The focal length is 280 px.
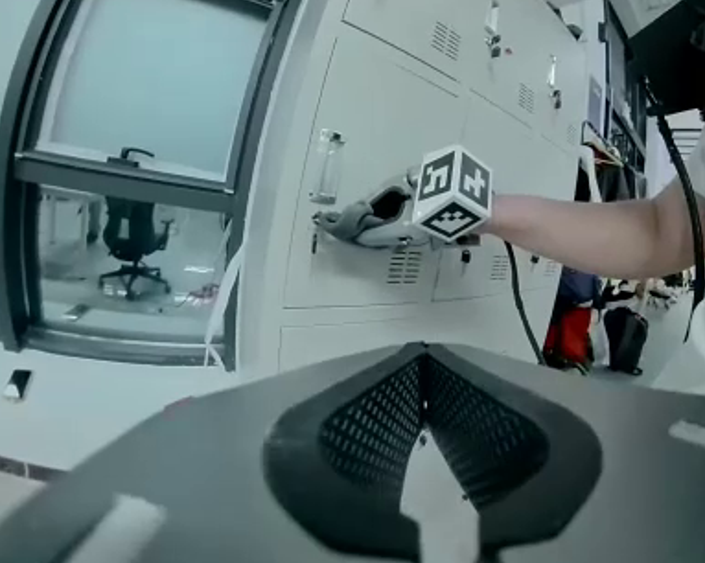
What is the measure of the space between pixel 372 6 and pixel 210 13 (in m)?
0.896

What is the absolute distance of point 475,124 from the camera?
0.466 m

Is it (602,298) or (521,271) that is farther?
(602,298)

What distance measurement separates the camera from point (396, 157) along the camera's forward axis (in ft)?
1.397

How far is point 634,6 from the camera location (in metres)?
1.435

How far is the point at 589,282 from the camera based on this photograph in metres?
0.989

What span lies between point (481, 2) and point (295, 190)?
23.11 inches

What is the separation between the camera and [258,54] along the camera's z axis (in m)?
0.826

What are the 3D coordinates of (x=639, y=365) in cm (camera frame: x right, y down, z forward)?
(191.8, 74.6, 134.0)

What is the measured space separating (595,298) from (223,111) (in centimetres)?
177.3

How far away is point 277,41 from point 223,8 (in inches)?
10.59

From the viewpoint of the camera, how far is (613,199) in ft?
3.604

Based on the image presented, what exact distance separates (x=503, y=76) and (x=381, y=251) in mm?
499

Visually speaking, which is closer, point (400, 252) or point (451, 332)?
point (400, 252)

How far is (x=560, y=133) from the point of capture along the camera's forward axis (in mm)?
595

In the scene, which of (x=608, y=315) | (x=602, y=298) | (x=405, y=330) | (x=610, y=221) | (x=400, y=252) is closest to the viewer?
(x=610, y=221)

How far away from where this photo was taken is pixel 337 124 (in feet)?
1.224

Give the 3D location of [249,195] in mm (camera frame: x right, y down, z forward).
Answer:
(-386, -295, 994)

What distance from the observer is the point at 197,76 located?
0.820 metres

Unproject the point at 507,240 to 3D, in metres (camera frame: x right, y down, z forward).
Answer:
(0.205, -0.049, 0.332)

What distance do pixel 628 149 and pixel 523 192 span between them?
14.691 ft

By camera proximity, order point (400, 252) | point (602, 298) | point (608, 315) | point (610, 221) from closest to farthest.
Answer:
point (610, 221), point (400, 252), point (602, 298), point (608, 315)
